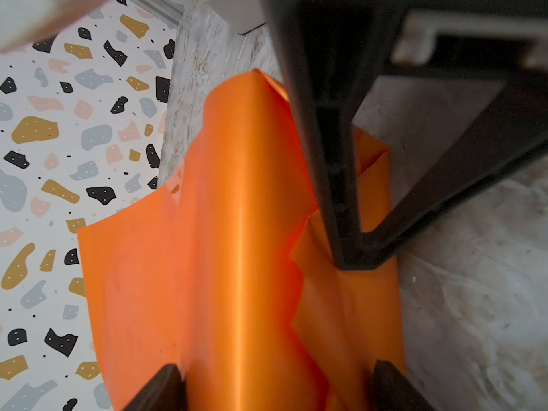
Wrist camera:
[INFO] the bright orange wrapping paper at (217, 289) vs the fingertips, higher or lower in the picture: Higher.
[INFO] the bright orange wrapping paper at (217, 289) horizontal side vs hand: Left.
